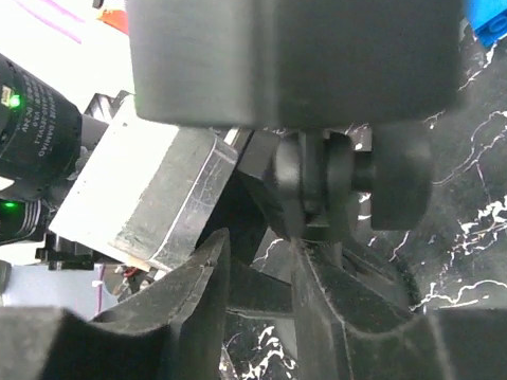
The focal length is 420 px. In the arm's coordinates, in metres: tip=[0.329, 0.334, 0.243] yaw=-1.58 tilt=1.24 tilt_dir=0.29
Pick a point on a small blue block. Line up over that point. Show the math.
Small blue block: at (494, 15)
Where the gripper would land: (259, 239)
Gap right in the image ≈ 0.058 m
Gap up in the image ≈ 0.172 m
Image right, in the arm's axes = (cos(yaw), sin(yaw)) = (cos(-1.58), sin(-1.58)) = (-0.009, -1.000)
Image up, in the arm's axes = (-sin(yaw), cos(yaw)) = (1.000, -0.009)
Move = gap right × image right + gap up × image up = 0.058 × (-0.009, -1.000) + 0.172 × (1.000, -0.009) = (0.171, -0.060) m
Target = tip + move = (0.329, 0.334) + (0.171, -0.060) = (0.500, 0.274) m
Length of the move = √(0.171² + (-0.060)²) = 0.181 m
Lined up before moving (within 0.02 m)? 0.181 ≥ 0.02, so no
